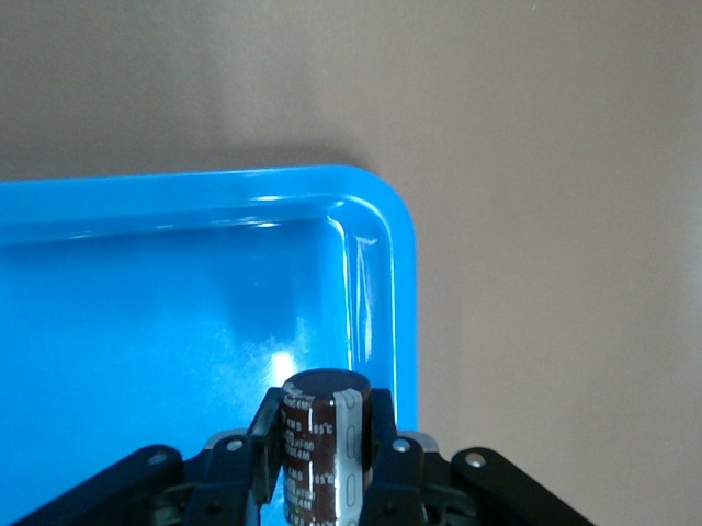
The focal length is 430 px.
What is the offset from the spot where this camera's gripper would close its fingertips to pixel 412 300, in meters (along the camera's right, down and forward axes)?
(0.037, -0.047, 0.030)

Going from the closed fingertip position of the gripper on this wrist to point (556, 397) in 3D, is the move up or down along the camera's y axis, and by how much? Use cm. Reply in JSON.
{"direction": "down", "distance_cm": 2.4}

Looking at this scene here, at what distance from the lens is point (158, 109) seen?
172 mm

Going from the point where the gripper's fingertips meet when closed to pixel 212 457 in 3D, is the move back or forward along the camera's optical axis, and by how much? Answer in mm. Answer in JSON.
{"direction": "back", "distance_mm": 52}

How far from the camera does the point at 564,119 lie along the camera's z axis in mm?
234

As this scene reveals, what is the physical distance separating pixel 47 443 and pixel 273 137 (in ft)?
0.552

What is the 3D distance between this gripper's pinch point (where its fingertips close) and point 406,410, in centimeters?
5.5

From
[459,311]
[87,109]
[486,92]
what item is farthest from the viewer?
[459,311]

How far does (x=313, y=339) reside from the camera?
0.215 metres

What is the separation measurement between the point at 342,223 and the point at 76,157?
0.113 m

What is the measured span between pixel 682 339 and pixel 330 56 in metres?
0.314

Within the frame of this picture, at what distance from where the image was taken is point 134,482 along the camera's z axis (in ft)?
0.328

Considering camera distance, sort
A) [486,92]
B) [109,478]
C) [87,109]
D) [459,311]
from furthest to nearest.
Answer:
[459,311], [486,92], [87,109], [109,478]

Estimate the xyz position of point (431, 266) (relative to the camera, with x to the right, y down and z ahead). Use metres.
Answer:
(0.041, 0.000, 0.229)

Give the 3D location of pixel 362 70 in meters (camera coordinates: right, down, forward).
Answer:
(0.004, -0.091, 0.194)

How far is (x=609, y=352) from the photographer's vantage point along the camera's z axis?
28.7 cm

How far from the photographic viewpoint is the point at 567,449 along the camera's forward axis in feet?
0.977

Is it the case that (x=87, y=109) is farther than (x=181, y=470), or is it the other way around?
(x=87, y=109)

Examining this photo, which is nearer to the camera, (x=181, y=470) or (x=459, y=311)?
(x=181, y=470)

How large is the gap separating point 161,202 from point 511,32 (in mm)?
187

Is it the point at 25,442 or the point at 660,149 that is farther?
the point at 660,149

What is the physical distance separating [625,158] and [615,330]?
113 mm

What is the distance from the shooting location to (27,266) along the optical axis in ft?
0.554

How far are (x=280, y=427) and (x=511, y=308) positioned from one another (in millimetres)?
164

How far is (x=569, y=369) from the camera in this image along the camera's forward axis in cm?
28.0

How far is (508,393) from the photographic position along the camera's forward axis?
0.268m

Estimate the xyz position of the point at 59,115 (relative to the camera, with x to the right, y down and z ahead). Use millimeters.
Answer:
(-114, -59, 163)
